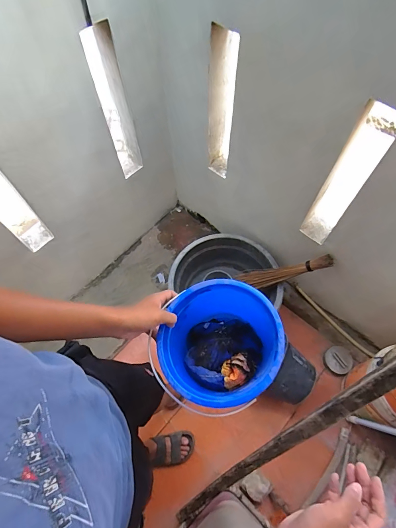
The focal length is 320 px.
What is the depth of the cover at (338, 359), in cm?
146.5
